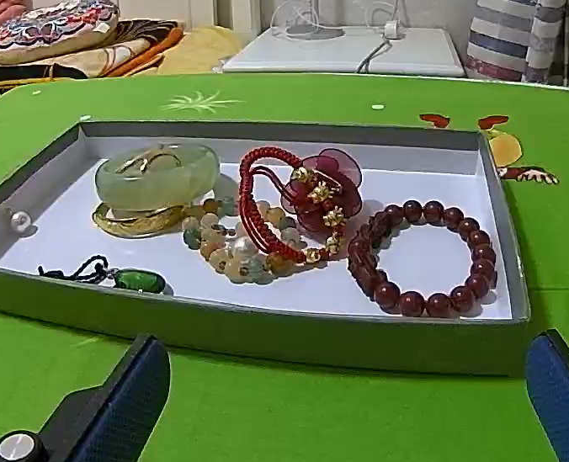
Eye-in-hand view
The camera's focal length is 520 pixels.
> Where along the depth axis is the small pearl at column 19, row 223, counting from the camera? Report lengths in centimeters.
29.6 cm from the camera.
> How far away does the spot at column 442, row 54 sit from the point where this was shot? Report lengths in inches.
It's about 43.2 in away.
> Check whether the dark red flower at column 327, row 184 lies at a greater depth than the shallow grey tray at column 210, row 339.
Yes
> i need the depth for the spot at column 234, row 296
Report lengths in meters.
Estimated at 0.242 m.
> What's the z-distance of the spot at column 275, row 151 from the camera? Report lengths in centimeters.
26.7 cm, roughly.
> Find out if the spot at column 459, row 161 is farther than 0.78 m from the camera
No
